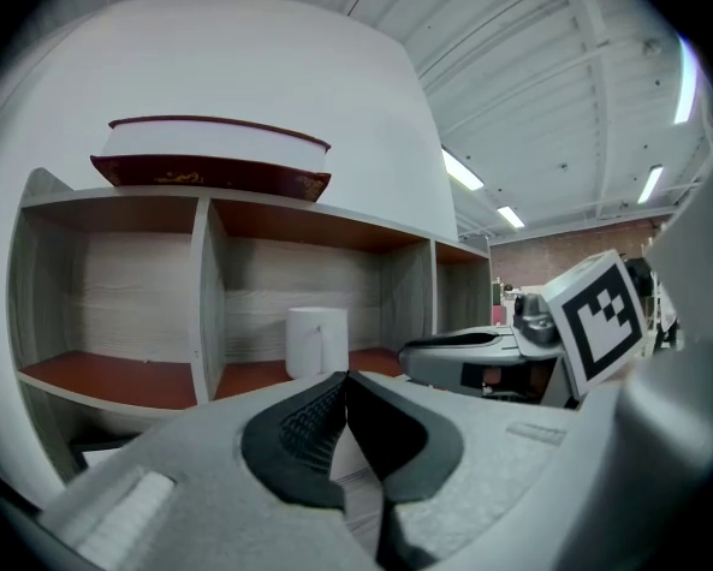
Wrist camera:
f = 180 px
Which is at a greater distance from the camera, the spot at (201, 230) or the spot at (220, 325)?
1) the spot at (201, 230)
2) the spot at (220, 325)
2) the spot at (220, 325)
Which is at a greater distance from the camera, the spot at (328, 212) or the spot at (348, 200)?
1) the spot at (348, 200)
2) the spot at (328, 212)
1) the spot at (348, 200)
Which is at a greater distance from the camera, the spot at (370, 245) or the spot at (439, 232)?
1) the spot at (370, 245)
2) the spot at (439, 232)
2) the spot at (439, 232)
